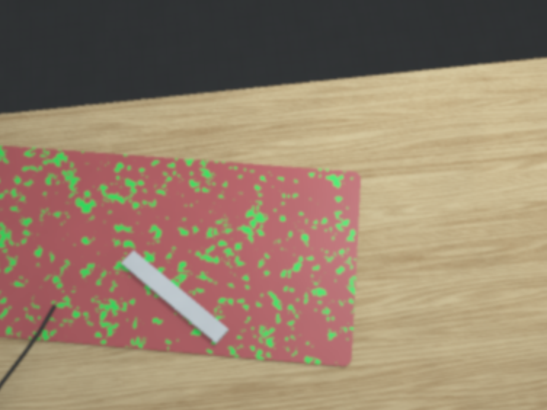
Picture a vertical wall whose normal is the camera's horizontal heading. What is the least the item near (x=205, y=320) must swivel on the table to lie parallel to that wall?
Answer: 40°
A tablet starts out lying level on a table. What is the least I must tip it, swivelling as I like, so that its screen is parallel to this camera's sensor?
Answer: 25°
